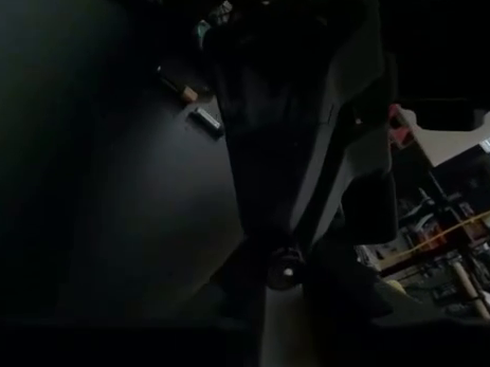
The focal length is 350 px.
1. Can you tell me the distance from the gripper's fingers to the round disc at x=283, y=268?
0.022m
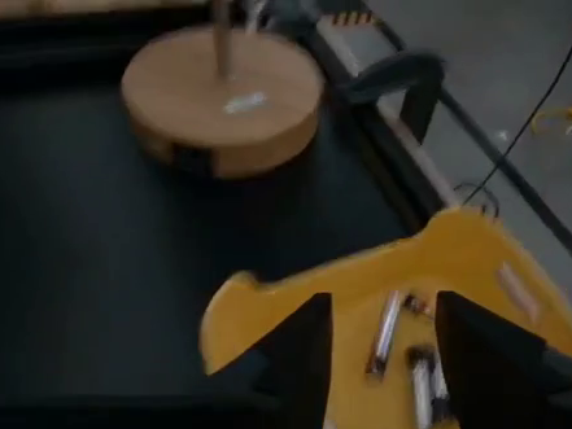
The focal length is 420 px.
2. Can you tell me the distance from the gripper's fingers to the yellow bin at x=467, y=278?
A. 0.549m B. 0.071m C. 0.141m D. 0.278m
C
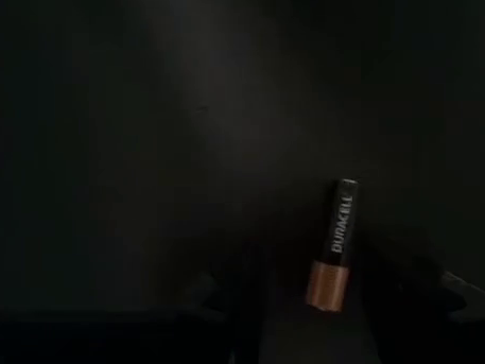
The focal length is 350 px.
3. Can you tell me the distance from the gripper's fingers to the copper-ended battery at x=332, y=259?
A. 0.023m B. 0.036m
B
